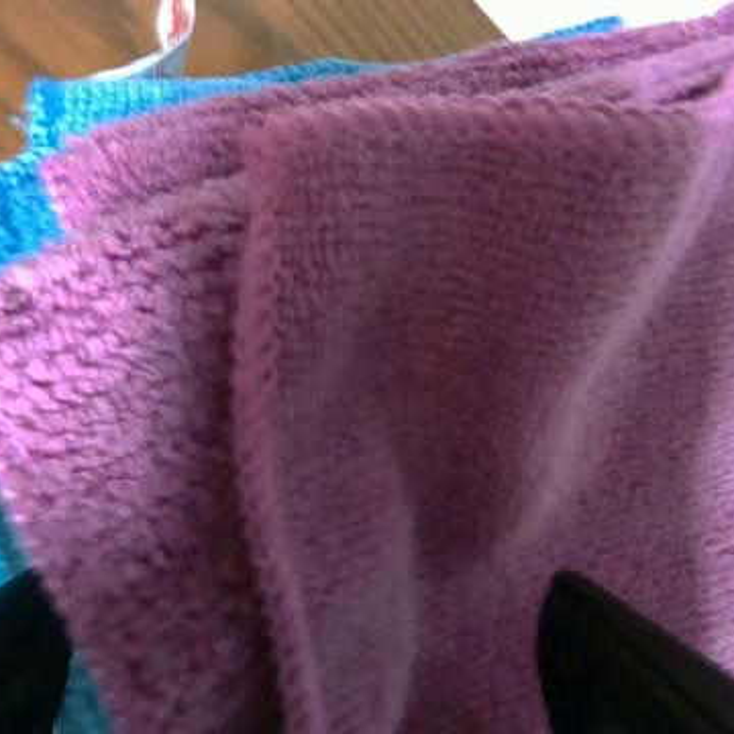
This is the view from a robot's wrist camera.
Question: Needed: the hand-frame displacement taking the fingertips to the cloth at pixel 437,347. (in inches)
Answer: right: 0.7 inches, up: 1.5 inches, forward: 0.3 inches

